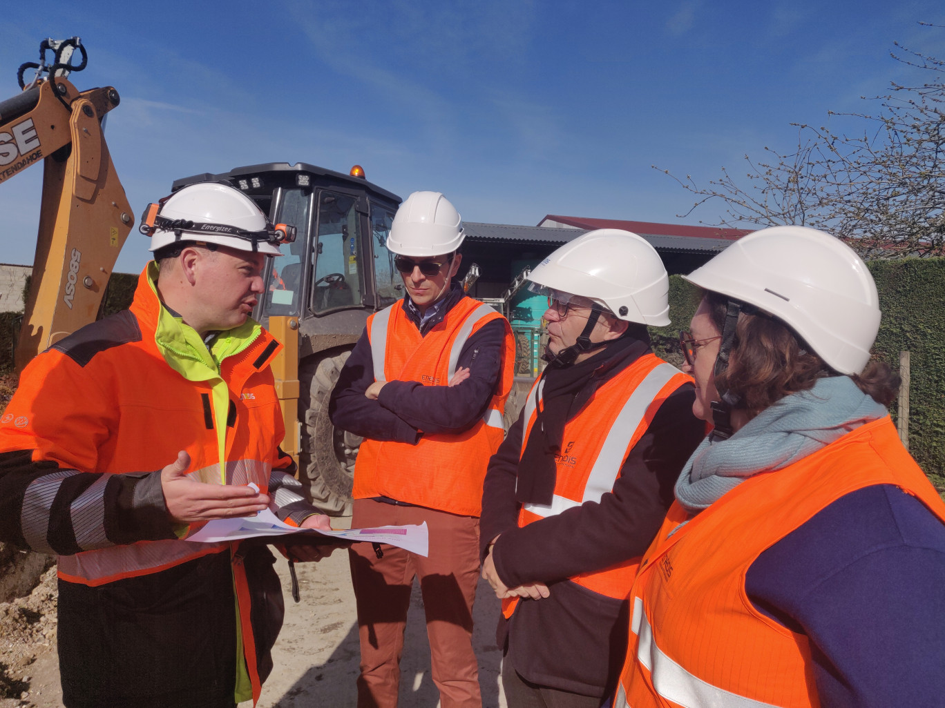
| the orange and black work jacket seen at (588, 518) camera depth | 1.28 m |
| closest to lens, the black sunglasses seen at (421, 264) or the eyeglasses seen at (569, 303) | The eyeglasses |
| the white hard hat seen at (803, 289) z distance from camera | 0.99 m |
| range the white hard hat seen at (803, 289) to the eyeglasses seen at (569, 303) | 0.57 m |
